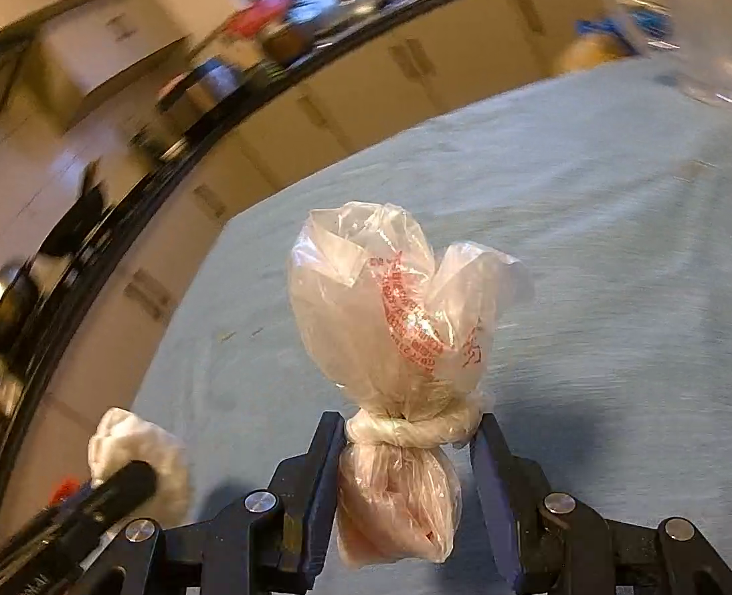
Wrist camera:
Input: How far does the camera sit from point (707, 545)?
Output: 4.7cm
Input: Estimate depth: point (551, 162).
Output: 26.1cm
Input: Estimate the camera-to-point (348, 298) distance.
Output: 9.3cm
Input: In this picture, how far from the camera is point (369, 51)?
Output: 114.1cm
